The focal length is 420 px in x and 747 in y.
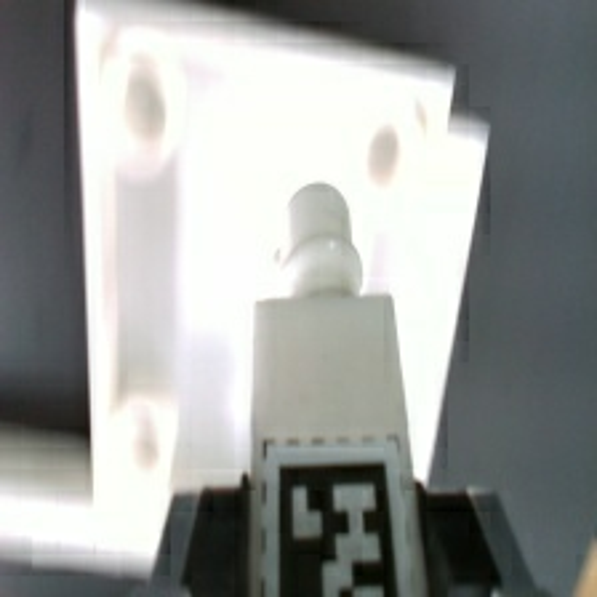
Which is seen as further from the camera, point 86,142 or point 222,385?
point 222,385

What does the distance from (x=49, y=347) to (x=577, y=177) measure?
30.6 cm

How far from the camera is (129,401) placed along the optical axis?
0.786 feet

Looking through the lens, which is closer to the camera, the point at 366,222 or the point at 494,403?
the point at 366,222

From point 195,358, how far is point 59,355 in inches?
3.08

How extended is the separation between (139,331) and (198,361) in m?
0.034

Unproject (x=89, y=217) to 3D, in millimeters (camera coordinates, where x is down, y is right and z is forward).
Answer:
(-22, -108, 214)

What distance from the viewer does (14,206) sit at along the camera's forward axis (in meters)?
0.224

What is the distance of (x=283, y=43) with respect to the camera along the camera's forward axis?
8.25 inches

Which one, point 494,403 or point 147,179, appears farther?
point 494,403

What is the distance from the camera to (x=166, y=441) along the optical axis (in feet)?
0.833

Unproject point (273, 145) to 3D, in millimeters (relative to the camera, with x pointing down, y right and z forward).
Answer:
(-44, -16, 220)

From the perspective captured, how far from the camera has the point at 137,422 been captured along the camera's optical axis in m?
0.246

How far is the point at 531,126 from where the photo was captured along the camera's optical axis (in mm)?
230

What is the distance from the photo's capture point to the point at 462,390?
267mm

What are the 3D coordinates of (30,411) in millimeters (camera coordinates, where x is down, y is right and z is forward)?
(40, -163, 252)

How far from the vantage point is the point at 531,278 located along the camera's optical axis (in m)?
0.252

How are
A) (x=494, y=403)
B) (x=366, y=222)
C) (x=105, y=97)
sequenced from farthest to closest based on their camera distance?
(x=494, y=403) > (x=366, y=222) > (x=105, y=97)

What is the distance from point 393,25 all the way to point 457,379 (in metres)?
0.129

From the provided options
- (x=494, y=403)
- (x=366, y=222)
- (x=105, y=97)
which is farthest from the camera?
(x=494, y=403)

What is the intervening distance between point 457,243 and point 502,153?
4.6 cm

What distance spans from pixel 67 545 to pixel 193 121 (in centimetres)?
15.6

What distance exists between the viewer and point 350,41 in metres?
0.215
